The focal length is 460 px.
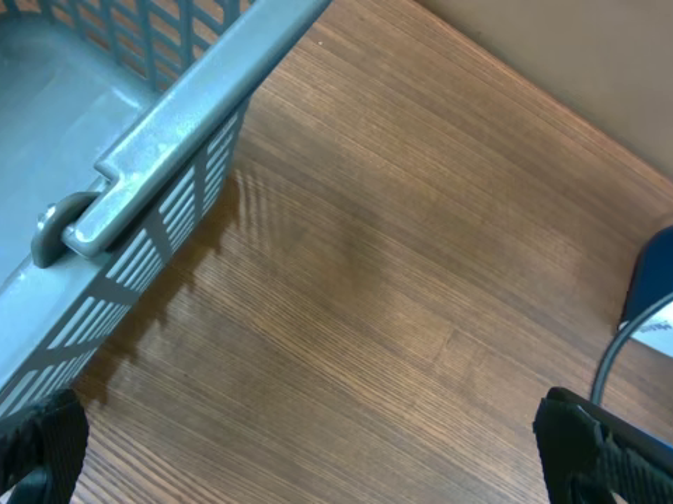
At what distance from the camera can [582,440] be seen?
0.266 feet

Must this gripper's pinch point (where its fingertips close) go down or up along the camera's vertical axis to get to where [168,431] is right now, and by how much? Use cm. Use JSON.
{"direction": "down", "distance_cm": 10.8}

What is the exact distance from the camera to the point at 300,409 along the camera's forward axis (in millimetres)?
378

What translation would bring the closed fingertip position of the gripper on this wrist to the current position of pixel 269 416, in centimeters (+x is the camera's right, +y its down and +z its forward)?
(-4.9, 10.2, 27.7)

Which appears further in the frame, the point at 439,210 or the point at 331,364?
the point at 439,210

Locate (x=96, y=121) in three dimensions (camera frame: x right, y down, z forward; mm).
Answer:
(-195, -107, 359)

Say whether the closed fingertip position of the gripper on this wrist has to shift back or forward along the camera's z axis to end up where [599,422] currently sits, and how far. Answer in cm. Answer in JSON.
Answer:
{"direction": "back", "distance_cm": 1.7}

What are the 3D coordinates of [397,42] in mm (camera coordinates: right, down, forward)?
(63, -218, 477)

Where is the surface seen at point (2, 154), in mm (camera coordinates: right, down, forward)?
(-259, -76, 337)

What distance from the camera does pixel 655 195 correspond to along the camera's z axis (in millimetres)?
511

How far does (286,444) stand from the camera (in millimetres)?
370

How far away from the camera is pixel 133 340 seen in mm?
358

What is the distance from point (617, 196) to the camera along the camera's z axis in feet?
1.64

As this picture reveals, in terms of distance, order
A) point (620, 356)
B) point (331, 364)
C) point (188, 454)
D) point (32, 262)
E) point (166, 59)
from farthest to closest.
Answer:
point (620, 356) → point (331, 364) → point (188, 454) → point (166, 59) → point (32, 262)

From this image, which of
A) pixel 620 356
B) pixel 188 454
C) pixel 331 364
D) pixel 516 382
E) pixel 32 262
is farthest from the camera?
pixel 620 356

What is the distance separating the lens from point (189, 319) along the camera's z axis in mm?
372

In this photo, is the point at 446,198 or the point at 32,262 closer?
the point at 32,262

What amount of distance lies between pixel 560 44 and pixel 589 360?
1.020 feet

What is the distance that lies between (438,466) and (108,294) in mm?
312

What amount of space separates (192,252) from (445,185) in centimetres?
24.9

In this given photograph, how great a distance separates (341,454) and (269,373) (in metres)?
0.09

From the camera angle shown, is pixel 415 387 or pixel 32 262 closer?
pixel 32 262

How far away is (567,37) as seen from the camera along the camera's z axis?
446 mm

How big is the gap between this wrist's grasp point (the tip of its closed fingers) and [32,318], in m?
0.07

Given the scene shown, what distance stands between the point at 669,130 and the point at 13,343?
1.887 feet

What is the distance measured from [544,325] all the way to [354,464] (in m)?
0.22

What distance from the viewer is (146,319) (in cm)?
36.4
